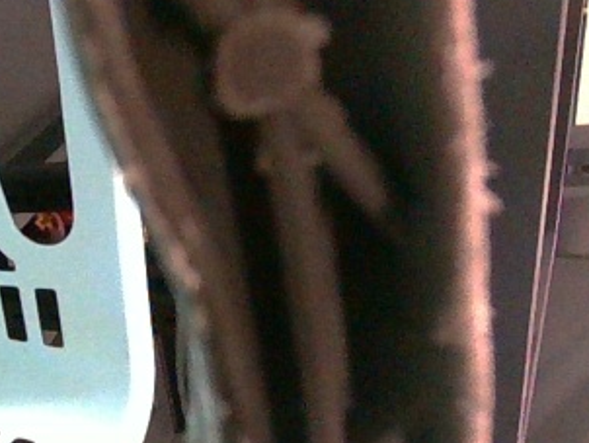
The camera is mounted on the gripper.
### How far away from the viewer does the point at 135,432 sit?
254 mm

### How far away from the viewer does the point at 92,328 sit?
250 mm

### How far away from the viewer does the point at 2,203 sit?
249 mm

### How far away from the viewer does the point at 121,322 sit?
247 mm

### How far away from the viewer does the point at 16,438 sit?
249 mm

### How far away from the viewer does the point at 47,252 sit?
247 mm

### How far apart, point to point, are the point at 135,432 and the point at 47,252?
67 mm

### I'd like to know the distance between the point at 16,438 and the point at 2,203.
79 mm

